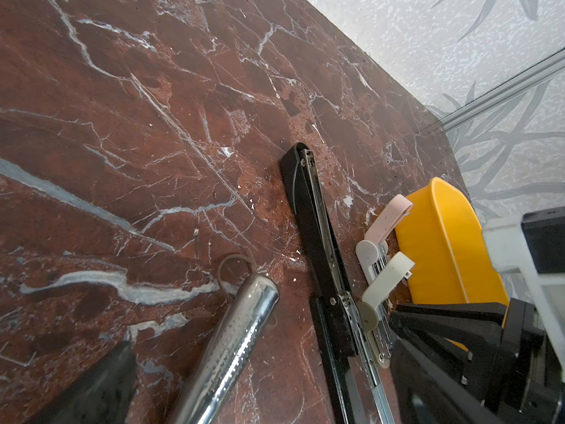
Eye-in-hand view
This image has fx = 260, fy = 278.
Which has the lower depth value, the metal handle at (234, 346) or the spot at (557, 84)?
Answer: The metal handle at (234, 346).
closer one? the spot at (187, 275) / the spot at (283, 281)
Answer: The spot at (187, 275).
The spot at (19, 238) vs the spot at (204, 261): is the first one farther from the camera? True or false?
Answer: False.
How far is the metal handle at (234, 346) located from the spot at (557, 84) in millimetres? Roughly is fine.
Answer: 957 millimetres.
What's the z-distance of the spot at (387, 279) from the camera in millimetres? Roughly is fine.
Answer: 240 millimetres.
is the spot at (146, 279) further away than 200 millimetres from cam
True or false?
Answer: False.
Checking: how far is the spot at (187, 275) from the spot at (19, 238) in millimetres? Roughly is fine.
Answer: 90 millimetres.
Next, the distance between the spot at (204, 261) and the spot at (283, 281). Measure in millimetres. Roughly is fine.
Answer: 75 millimetres.
